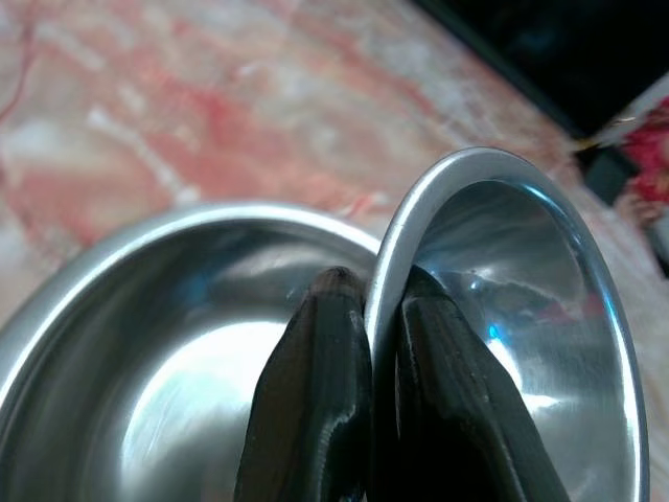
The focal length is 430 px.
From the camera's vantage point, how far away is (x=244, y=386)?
15.7 centimetres

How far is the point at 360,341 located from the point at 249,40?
33.6cm

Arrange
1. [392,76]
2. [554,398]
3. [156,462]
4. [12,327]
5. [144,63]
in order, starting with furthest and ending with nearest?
[392,76] → [144,63] → [554,398] → [156,462] → [12,327]

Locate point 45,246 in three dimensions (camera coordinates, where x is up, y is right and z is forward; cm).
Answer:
(0.1, -11.1, 16.0)

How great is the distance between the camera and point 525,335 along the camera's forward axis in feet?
0.511

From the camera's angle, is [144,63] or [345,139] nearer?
[144,63]

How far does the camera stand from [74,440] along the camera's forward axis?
4.39 inches

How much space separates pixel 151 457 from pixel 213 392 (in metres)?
0.028

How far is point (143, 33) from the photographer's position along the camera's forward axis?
0.271 m

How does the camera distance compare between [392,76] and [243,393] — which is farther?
[392,76]

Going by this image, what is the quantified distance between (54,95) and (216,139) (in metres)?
0.080

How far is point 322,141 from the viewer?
0.306 metres

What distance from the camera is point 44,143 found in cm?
18.7

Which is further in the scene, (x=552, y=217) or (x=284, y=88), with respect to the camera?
(x=284, y=88)

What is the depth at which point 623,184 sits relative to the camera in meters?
0.625

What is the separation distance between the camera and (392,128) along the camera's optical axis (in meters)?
0.382

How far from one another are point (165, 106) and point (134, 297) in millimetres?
152

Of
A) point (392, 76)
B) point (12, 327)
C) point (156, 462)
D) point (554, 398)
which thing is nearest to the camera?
point (12, 327)

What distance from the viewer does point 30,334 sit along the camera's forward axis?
102 millimetres

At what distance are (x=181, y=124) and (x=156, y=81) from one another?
3.7 centimetres

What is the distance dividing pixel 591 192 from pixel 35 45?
0.663 meters

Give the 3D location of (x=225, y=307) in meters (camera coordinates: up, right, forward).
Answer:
(-0.022, -0.043, 0.161)

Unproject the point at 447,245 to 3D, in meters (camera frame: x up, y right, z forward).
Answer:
(0.001, 0.036, 0.138)
